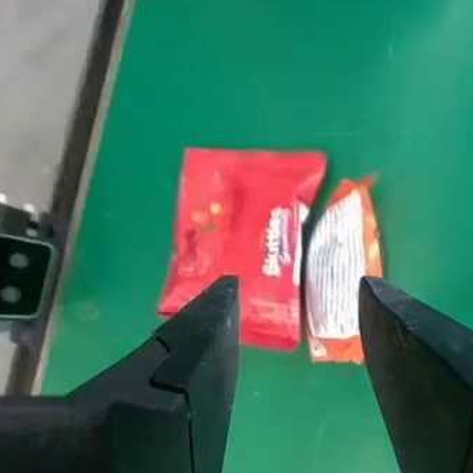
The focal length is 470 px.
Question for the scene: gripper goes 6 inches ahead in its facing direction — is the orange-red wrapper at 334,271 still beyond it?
no
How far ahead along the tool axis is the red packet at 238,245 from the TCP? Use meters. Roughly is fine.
0.11 meters
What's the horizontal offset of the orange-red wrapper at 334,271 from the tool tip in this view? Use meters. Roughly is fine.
right by 0.02 meters
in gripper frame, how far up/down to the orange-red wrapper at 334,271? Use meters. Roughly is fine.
down by 0.03 meters
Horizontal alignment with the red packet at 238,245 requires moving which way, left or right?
left
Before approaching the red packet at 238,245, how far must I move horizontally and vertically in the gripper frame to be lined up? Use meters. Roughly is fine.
left by 0.02 meters, then down by 0.03 meters
